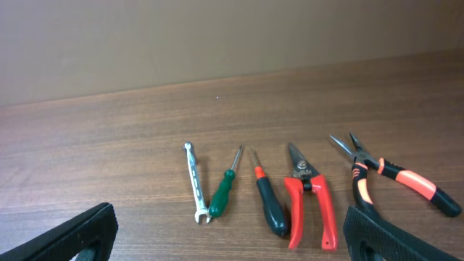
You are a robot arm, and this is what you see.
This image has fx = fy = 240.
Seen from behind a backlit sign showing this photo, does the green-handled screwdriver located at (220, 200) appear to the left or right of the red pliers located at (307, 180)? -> Right.
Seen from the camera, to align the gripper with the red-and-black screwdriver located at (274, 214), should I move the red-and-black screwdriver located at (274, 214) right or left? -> Left.
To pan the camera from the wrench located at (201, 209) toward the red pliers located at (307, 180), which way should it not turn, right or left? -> Left.
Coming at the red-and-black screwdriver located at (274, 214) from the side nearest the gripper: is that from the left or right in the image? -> Left.
